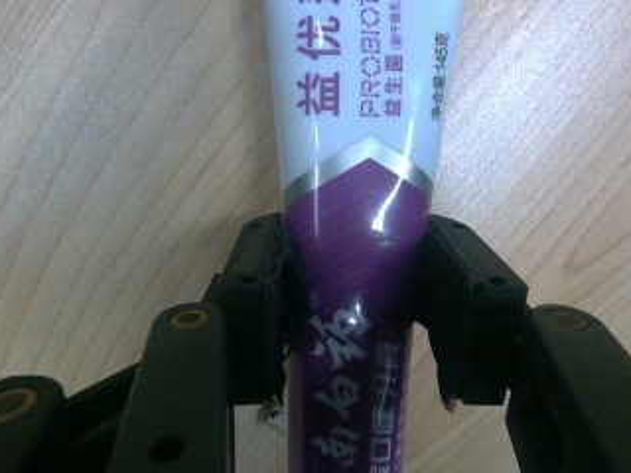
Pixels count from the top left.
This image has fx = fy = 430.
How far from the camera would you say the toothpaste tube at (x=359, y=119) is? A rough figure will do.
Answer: Roughly 7 cm.
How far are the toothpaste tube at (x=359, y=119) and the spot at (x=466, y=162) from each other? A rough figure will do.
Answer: Roughly 4 cm.
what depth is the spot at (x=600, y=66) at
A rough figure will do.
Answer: Roughly 10 cm.
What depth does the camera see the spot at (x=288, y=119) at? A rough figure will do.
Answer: Roughly 8 cm.
